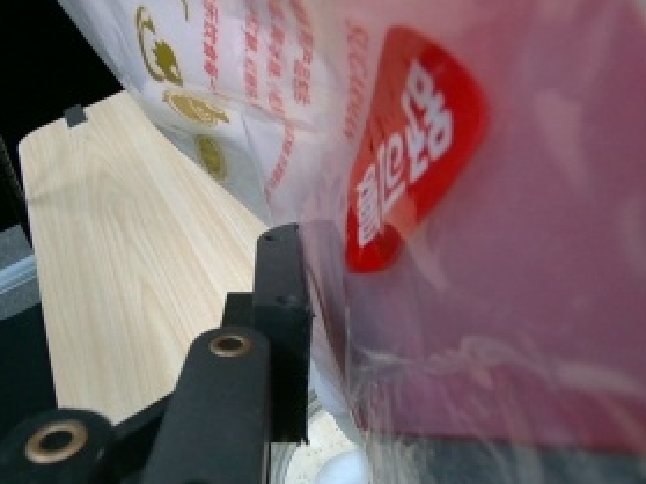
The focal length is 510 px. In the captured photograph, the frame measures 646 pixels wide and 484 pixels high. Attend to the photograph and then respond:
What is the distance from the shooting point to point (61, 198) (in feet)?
1.344

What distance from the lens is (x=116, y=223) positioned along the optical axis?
37.0 cm

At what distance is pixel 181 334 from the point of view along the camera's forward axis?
284 mm

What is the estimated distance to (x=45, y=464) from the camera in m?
0.048

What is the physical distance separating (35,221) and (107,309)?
14.2cm

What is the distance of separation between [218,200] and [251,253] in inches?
2.68

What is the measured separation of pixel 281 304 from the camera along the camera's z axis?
0.077 meters

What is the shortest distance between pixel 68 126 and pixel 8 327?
0.215 meters

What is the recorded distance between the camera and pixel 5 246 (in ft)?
4.376

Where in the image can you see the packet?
(510, 191)

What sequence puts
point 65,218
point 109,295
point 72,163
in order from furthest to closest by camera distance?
point 72,163 → point 65,218 → point 109,295

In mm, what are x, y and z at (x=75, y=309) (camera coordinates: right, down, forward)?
(-161, 44, 315)

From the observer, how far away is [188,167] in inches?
15.91

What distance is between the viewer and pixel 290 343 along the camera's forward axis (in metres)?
0.078

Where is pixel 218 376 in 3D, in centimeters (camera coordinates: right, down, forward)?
(-1.3, 1.7, 6.3)

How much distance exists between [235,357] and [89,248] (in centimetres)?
32.9

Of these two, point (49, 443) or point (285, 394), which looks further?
point (285, 394)

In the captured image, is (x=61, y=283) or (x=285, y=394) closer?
(x=285, y=394)
